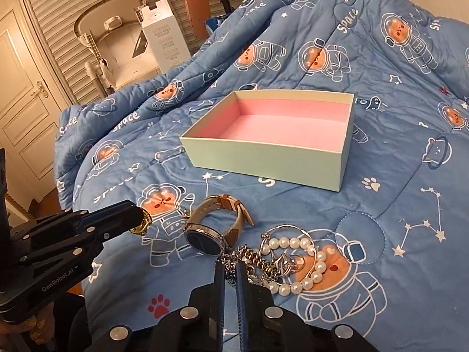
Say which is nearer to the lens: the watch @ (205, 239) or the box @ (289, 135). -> the watch
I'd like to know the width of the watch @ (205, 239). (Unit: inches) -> approximately 2.5 inches
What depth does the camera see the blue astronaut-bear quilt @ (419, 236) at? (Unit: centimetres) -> approximately 15.7 centimetres
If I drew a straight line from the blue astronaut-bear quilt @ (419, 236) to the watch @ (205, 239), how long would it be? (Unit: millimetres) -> approximately 204 millimetres
